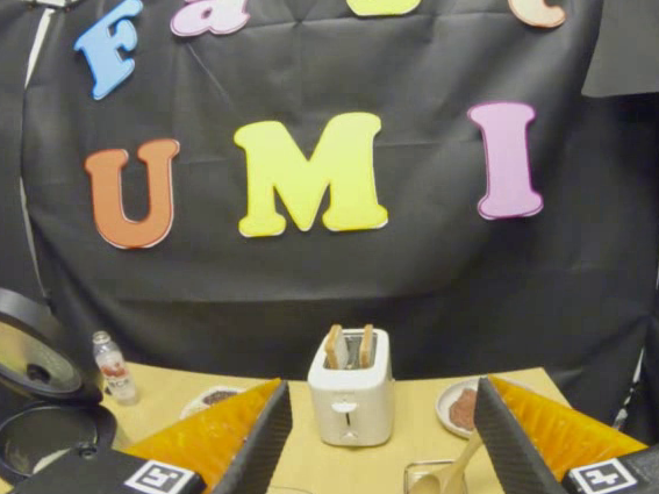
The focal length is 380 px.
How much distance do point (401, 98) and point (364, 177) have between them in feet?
0.802

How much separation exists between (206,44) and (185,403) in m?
1.012

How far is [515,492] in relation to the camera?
0.253ft

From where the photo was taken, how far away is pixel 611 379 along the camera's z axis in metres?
0.796

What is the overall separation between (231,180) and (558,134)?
826mm

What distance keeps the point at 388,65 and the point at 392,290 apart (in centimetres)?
63.1

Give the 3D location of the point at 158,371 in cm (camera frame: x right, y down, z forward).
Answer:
(-45.9, 36.8, 86.3)

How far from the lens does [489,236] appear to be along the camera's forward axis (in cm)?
82.1

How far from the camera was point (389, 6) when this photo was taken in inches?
31.48

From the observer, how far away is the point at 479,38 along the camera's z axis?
2.539ft

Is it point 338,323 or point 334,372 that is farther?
point 338,323

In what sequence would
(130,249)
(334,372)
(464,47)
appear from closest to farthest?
(334,372) → (464,47) → (130,249)

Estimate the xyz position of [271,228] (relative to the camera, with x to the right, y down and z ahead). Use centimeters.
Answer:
(-14.2, -5.0, 90.0)

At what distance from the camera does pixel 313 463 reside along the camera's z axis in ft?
1.715

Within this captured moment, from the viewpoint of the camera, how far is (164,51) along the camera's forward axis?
830mm

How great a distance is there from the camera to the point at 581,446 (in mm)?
75

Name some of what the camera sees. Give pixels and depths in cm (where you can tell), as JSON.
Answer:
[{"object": "small round plate", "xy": [461, 409], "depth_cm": 59.9}, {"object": "small clear plastic bottle", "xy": [114, 369]}, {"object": "white boxy toaster", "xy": [351, 388], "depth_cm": 53.0}]

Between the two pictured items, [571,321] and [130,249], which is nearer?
[571,321]
